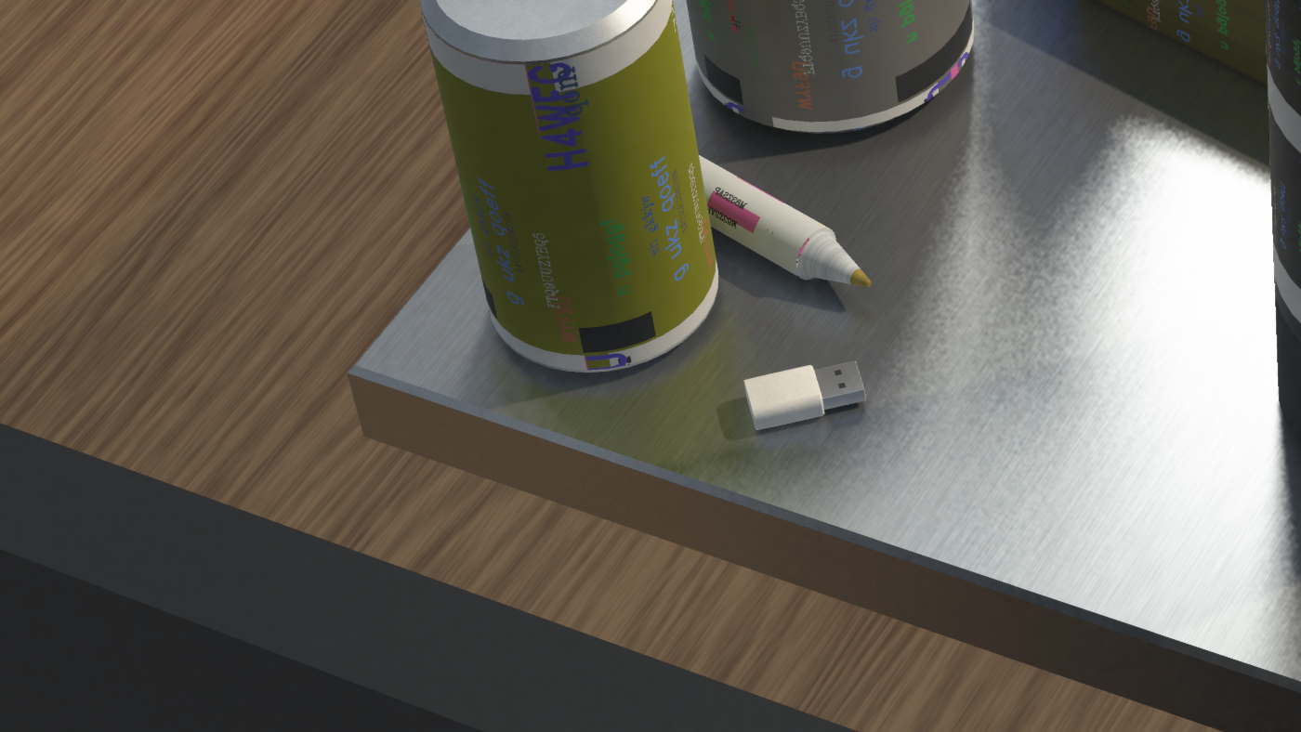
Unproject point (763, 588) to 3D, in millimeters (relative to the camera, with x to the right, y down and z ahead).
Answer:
(64, 125, 2233)

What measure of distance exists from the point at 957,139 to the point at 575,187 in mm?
152

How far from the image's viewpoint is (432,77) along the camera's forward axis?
2.593 m

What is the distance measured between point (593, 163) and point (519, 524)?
1.253 m

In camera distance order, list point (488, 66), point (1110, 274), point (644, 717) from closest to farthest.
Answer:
1. point (644, 717)
2. point (488, 66)
3. point (1110, 274)

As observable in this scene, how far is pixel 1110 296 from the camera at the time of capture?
110.5 cm

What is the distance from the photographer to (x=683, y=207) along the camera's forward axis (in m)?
1.083

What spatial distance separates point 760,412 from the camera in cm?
108.0

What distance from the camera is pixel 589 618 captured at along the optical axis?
2.235 meters

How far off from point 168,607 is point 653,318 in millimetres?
565

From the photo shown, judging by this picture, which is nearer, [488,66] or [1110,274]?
[488,66]

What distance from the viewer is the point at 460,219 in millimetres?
2490

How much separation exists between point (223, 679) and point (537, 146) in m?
0.516

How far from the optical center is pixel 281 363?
2418mm

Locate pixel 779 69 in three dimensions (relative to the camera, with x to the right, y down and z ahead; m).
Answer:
(0.037, -0.086, 1.148)

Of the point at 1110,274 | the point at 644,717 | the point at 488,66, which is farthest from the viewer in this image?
the point at 1110,274

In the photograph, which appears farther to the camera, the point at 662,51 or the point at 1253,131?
the point at 1253,131

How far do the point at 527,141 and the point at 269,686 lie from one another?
52.1 centimetres

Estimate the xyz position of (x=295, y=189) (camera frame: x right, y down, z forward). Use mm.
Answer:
(-227, -112, 2531)

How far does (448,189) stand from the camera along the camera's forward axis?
98.91 inches

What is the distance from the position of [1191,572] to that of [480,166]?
0.217m

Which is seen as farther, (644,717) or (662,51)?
(662,51)

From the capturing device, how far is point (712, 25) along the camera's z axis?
115.4 centimetres
